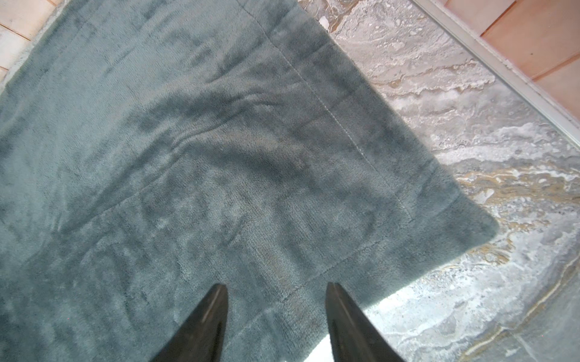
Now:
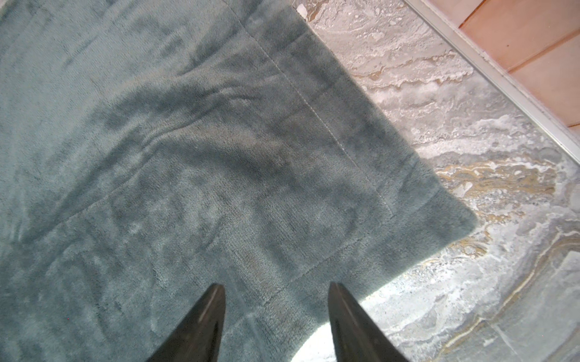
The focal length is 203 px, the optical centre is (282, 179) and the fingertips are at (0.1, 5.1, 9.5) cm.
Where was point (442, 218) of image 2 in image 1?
[462, 223]
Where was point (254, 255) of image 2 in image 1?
[273, 253]
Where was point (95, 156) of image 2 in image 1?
[129, 155]
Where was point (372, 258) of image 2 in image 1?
[390, 260]
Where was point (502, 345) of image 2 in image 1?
[525, 357]
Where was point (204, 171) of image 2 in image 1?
[228, 171]
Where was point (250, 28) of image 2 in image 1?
[275, 39]
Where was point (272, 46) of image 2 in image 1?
[294, 55]
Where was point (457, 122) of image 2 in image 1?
[478, 129]
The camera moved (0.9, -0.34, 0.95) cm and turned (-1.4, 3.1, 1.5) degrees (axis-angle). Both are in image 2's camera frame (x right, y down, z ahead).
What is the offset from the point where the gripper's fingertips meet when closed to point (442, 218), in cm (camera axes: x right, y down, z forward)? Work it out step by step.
Same point in image 1: (462, 223)
Lens distortion: small
With the camera's turn undone = (462, 223) rotated by (1.4, -3.1, -1.5) degrees = (443, 212)
Parallax in y = 212 − 218 = -6 px, too small to triangulate
Depth ≈ 17.2 cm
Right of the camera ≈ 13.6 cm
Down from the camera ≈ 3.1 cm
From the fingertips = (right, down, depth) − fingertips = (13.6, 3.1, 17.2) − (0.1, 5.1, 9.5) = (13.5, -2.0, 7.7) cm
Between the fingers? no
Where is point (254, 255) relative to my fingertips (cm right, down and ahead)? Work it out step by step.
Same point in image 1: (273, 253)
Lens distortion: small
With the camera's turn undone = (273, 253) rotated by (1.4, -3.1, -1.5) degrees = (264, 248)
Parallax in x = 264 − 254 = 10 px
Pixels from centre = 264 − 282 = -18 px
Depth = (focal length × move right − pixels from centre × move ahead) / parallax = (203 × 0.9 − (-18) × 0.95) / 10 = (182.7 − (-17.1)) / 10 = 199.8 / 10 = 20.0 cm
Right of the camera ≈ -2.7 cm
Down from the camera ≈ 6.9 cm
From the fingertips = (right, down, depth) − fingertips = (-2.7, 6.9, 20.0) − (0.1, 5.1, 9.5) = (-2.8, 1.8, 10.5) cm
Between the fingers? no
